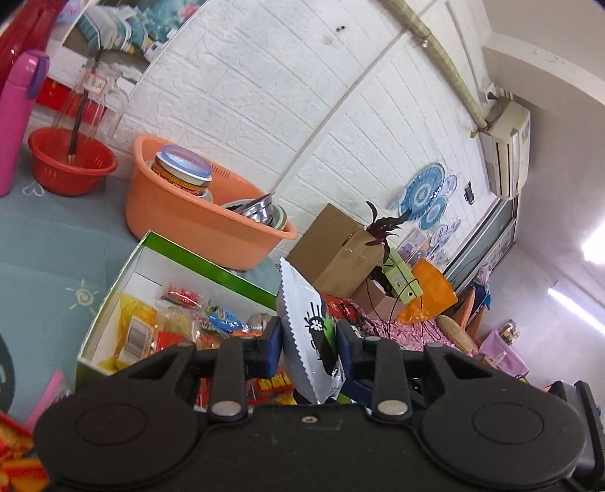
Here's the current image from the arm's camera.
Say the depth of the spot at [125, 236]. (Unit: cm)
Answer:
35.6
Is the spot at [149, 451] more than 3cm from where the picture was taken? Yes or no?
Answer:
yes
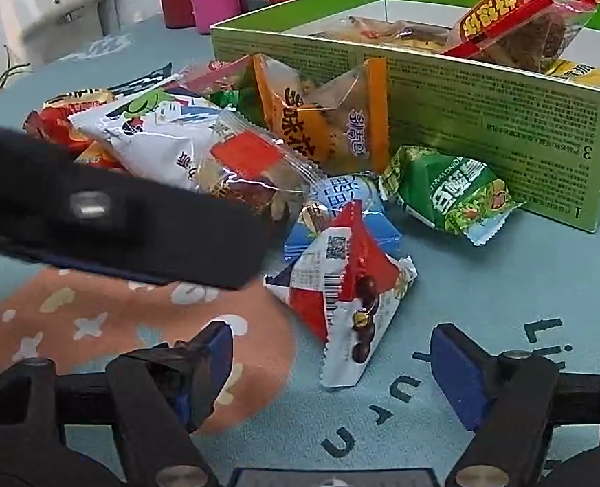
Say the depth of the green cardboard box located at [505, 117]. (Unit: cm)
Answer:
20.6
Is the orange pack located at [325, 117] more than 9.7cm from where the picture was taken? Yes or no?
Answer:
yes
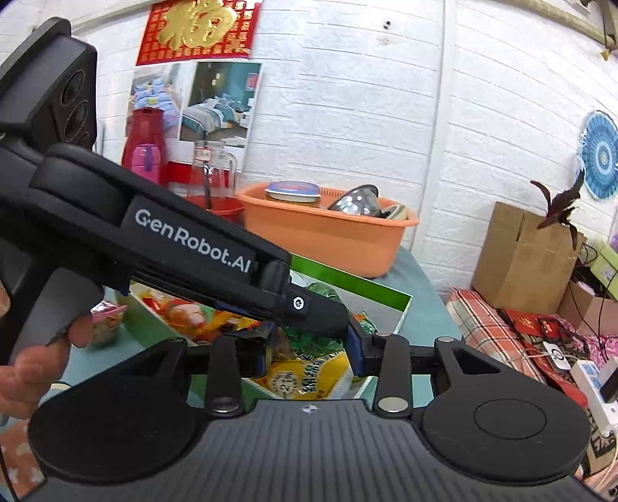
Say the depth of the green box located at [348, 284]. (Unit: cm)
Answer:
34.3
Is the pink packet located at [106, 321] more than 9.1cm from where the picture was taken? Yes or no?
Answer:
yes
